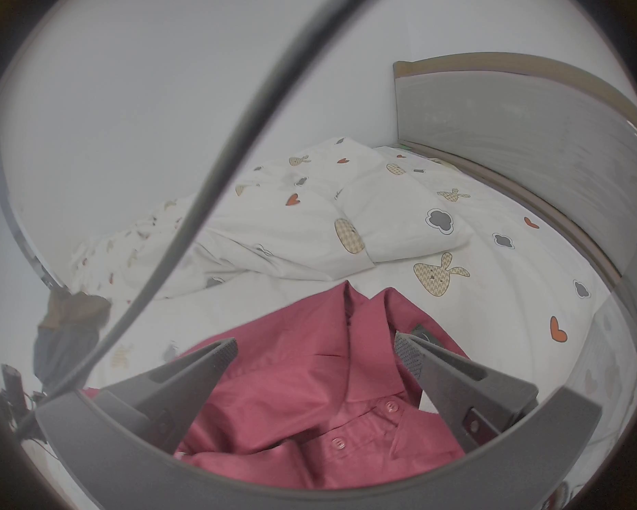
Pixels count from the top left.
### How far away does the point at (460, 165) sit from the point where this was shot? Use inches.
18.9 inches

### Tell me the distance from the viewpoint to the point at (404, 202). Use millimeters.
268 millimeters

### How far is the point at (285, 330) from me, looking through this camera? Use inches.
7.5 inches

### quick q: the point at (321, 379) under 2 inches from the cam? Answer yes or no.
no

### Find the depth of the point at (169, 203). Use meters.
0.628 meters

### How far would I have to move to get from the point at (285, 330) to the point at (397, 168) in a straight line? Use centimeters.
38.2 centimeters

